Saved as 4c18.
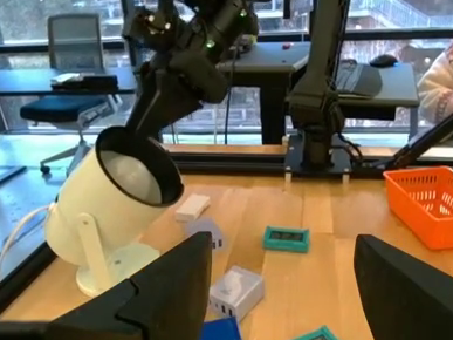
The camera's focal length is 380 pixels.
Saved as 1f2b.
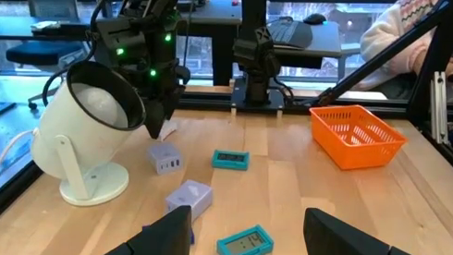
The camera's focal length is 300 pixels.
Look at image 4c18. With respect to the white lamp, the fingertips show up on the right side of the frame.
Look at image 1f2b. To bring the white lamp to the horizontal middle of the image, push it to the right.
